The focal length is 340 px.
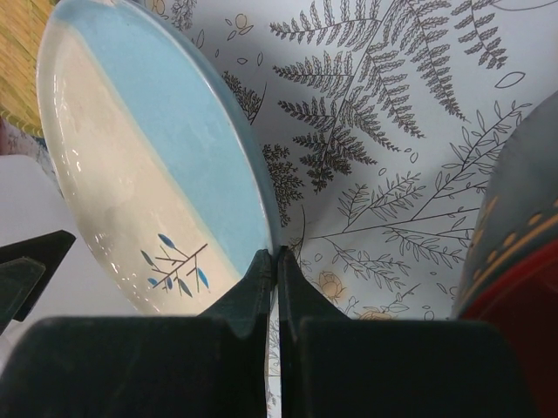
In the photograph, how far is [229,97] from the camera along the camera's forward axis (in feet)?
0.42

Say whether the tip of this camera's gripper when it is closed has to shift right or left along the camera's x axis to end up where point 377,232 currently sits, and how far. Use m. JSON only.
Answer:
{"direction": "right", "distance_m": 0.054}

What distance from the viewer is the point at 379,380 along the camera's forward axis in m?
0.03

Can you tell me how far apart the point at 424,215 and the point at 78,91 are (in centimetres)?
20.3

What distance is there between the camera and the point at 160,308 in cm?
24.0

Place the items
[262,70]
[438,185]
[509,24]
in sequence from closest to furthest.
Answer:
[509,24] → [438,185] → [262,70]

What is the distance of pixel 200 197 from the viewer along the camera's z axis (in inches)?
6.70

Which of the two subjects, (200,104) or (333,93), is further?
(333,93)

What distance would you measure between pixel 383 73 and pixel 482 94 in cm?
4.1

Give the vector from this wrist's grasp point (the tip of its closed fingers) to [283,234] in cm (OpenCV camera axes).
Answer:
(0.4, -0.5, 7.3)

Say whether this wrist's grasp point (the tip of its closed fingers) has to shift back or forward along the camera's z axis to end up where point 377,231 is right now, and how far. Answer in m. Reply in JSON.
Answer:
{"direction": "forward", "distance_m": 0.035}

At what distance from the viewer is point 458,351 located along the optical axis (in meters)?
0.03

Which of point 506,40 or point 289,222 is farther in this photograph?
point 289,222

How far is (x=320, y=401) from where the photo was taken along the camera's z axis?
0.03 meters

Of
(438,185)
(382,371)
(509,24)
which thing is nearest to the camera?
(382,371)

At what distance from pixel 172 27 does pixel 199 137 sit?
4.5cm

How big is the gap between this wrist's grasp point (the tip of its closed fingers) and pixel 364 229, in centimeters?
6.3

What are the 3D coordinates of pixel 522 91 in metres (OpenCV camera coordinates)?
(0.091, -0.046, 0.127)

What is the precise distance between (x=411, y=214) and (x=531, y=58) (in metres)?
0.08

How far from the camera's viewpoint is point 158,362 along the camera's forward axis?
0.105ft

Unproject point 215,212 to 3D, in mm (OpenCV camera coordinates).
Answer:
(-31, 0, 167)

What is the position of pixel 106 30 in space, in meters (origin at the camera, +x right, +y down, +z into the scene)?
(-0.083, -0.088, 0.162)

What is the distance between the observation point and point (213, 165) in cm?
15.6

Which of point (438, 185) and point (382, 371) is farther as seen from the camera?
point (438, 185)

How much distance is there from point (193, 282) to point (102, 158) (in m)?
0.10

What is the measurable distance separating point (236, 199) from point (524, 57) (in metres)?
0.12

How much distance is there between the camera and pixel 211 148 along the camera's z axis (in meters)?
0.15
